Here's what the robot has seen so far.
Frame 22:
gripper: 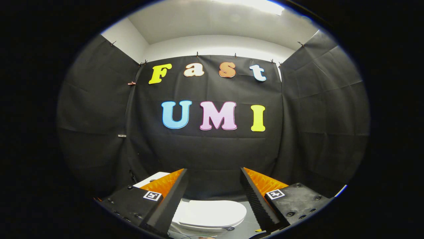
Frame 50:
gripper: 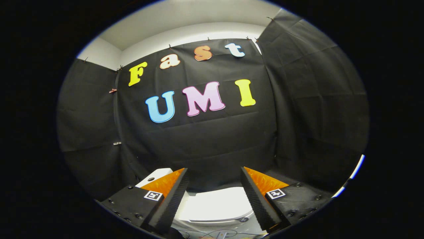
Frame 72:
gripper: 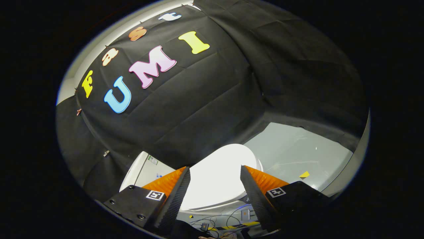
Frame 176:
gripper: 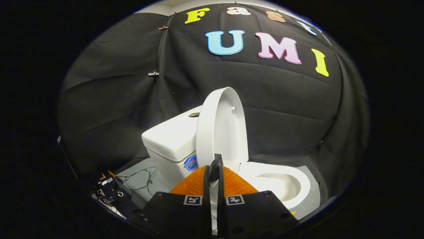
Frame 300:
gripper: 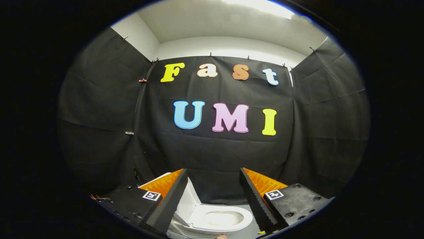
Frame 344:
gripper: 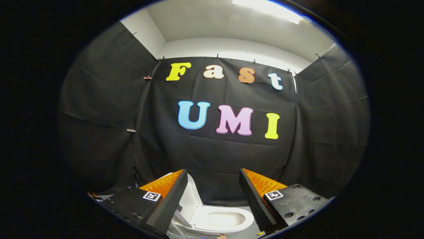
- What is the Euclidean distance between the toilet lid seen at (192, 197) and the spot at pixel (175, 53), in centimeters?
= 221.2
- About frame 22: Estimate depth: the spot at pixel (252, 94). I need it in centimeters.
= 118.7
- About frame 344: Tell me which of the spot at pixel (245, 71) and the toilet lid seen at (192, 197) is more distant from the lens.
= spot at pixel (245, 71)
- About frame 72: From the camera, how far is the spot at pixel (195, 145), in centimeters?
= 98.5
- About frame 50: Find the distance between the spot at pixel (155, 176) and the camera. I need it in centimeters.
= 49.0
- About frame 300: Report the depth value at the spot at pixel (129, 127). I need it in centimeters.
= 93.4
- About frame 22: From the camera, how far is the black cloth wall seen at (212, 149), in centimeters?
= 100.3
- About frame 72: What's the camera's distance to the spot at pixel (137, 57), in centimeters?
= 60.3
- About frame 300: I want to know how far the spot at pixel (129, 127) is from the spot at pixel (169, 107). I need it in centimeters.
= 54.3
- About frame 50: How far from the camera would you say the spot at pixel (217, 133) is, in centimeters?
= 98.7
